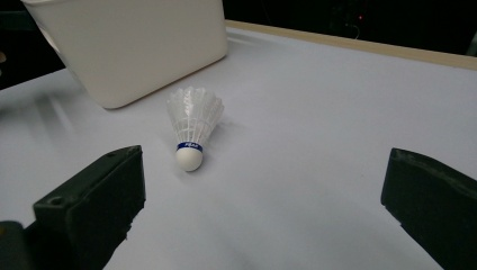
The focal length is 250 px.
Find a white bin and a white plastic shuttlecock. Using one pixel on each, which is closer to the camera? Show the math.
White bin: pixel (129, 44), depth ≈ 31.9 cm
White plastic shuttlecock: pixel (194, 106), depth ≈ 24.6 cm
Compare the depths: 24.6 < 31.9
Closer to the camera: white plastic shuttlecock
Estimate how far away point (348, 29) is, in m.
1.418
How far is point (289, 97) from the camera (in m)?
0.315
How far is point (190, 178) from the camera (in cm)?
23.4
